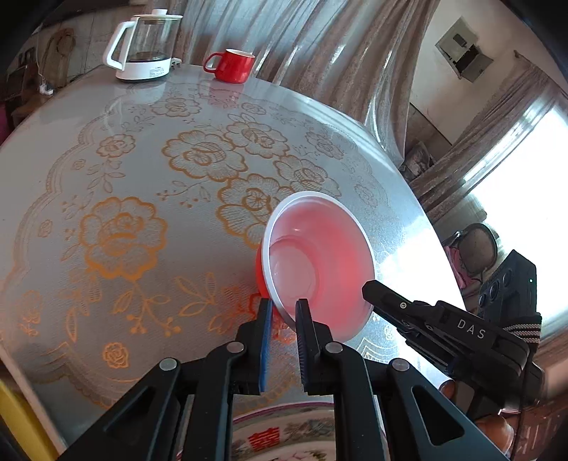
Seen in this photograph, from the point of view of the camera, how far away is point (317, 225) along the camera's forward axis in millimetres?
204

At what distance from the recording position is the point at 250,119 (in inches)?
13.75

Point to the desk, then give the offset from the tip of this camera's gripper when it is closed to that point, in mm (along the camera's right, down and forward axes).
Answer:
[142,177], offset (-152, -111, 64)

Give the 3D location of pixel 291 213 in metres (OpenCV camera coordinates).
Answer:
(0.008, -0.029, 0.185)

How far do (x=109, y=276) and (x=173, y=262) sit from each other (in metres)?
0.059

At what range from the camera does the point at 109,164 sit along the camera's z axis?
0.590 ft

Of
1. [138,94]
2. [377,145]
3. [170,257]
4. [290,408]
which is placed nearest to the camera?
[290,408]

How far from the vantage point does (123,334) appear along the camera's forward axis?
0.121 meters

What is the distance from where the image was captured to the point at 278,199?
0.870ft

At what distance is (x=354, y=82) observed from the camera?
3.957 feet

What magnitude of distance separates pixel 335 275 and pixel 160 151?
25.2cm

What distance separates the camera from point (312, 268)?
0.216m

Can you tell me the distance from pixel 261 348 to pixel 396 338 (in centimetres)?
22.9

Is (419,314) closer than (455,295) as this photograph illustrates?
Yes

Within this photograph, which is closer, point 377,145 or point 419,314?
point 419,314

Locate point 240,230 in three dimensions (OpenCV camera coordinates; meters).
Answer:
(-0.042, -0.017, 0.216)

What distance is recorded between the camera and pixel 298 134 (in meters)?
0.395

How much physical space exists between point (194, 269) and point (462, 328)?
0.206 m
